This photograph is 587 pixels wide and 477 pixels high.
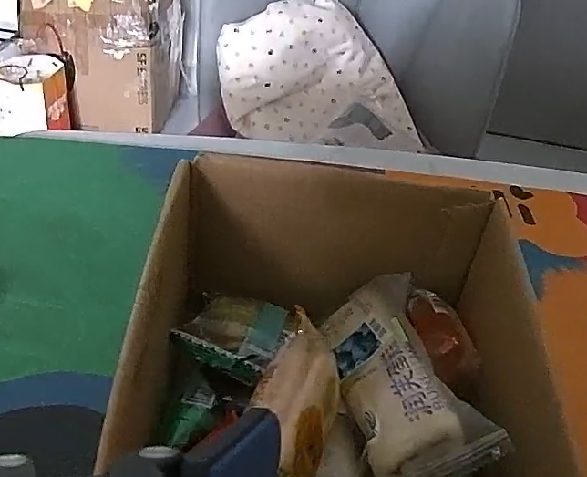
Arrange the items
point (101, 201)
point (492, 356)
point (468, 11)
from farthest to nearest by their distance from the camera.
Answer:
point (468, 11)
point (101, 201)
point (492, 356)

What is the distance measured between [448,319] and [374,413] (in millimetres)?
79

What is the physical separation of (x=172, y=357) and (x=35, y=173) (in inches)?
9.95

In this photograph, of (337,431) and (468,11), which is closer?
(337,431)

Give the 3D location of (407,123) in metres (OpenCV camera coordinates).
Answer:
(0.167, -0.172, 0.991)

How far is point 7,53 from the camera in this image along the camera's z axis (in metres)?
1.726

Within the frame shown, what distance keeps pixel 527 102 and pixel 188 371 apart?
196.8 centimetres

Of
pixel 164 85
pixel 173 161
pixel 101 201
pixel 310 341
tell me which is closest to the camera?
pixel 310 341

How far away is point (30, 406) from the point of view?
0.321 meters

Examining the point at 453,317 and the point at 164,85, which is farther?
the point at 164,85

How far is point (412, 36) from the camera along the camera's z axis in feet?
3.296

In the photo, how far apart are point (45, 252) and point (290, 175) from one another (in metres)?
0.187

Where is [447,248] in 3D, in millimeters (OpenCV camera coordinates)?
(78, 5, 336)

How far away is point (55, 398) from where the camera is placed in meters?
0.327

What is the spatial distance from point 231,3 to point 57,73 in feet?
2.913

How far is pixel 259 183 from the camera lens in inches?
12.65

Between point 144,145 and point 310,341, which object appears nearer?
point 310,341

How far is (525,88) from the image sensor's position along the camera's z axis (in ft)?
6.570

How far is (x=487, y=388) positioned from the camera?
0.963 feet

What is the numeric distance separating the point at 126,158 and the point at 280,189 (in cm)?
22.0

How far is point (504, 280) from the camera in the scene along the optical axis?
29.4 centimetres

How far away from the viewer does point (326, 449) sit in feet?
0.885

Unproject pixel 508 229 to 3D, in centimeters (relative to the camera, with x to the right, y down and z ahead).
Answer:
(9.7, -0.4, 29.8)
